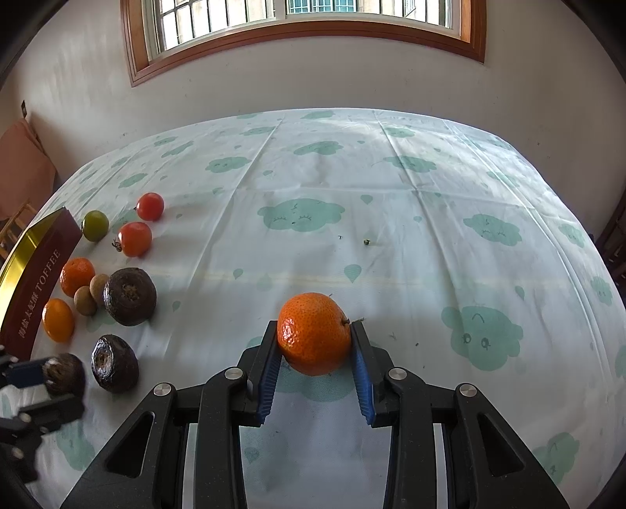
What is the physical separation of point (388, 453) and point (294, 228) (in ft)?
0.538

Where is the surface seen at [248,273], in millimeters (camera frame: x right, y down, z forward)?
(-45, 5, 160)

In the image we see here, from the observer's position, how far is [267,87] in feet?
2.399

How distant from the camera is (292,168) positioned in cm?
25.4

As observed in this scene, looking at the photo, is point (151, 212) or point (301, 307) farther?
point (151, 212)

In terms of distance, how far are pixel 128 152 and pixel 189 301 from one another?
0.560 meters

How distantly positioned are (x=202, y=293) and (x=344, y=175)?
7.02 inches

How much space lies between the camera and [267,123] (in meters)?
0.385

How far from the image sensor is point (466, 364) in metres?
0.109

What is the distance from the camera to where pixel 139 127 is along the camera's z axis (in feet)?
2.817

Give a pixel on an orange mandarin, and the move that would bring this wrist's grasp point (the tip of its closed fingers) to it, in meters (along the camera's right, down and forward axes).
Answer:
(313, 333), offset (-0.001, -0.009, -0.033)

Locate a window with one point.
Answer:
(305, 15)

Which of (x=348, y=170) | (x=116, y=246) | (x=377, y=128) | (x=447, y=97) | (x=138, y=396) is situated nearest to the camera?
(x=138, y=396)

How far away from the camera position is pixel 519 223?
0.186m

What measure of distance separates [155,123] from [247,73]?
0.552 metres

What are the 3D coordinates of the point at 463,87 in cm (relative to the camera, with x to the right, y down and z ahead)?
(56.6, -67.2, 58.7)

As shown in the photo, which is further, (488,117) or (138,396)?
(488,117)

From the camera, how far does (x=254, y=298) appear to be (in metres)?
0.146

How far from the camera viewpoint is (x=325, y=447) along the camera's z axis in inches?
3.52
